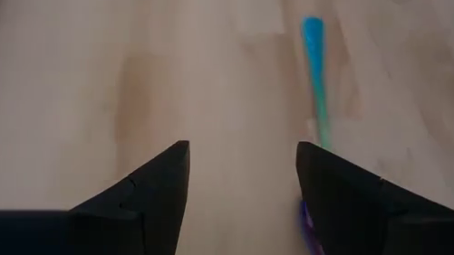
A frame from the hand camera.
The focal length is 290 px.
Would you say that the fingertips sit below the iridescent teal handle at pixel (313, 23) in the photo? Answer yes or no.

yes

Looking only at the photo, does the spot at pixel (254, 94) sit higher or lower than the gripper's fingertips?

higher

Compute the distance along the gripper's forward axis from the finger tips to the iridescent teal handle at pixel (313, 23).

6.7in

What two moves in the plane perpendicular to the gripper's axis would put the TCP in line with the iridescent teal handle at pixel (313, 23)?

right: 2.8in, then up: 1.4in

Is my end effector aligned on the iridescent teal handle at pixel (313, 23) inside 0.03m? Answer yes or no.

no

